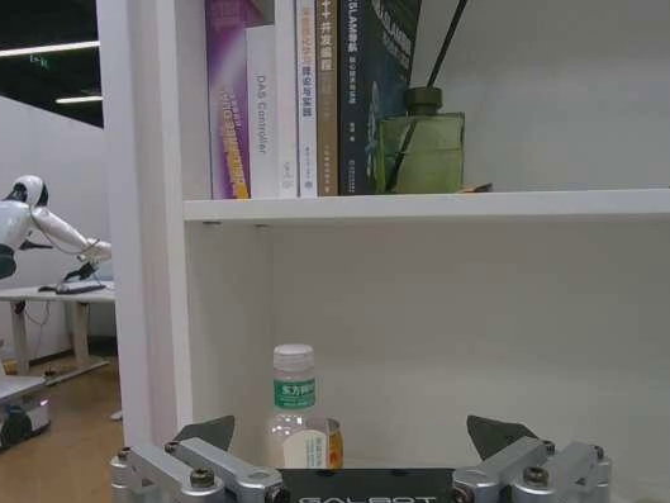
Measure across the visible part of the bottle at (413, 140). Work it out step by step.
True size ~ 8.4 cm
Endpoints: (380, 140), (462, 140)
Size in the image = 462 - 380 = 82 px
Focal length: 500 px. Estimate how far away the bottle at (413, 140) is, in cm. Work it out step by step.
Distance = focal length * true size / size in the image = 500 * 8.4 / 82 = 51.2 cm
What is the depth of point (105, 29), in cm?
71.6
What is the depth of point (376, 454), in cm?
70.3
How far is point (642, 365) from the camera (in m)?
0.607
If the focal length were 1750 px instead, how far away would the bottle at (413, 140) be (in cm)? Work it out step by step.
Distance = focal length * true size / size in the image = 1750 * 8.4 / 82 = 179.3 cm
